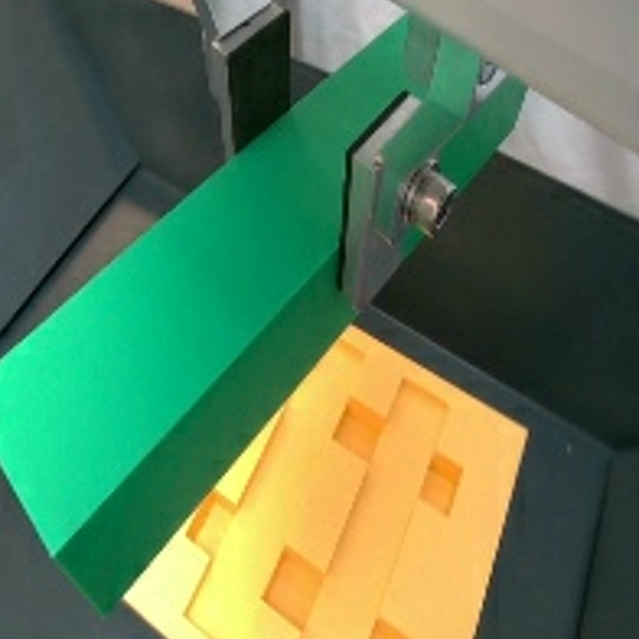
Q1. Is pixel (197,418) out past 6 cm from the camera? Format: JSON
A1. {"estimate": true}

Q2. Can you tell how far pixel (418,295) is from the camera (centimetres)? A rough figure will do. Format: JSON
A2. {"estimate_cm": 48}

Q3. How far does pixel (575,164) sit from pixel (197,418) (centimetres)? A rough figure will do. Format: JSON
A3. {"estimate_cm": 44}

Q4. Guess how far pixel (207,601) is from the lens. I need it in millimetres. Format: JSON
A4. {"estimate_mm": 344}

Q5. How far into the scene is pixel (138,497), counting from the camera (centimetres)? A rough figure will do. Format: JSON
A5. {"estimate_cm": 11}

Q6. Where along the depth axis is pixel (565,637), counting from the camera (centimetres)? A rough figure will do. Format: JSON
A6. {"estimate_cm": 39}

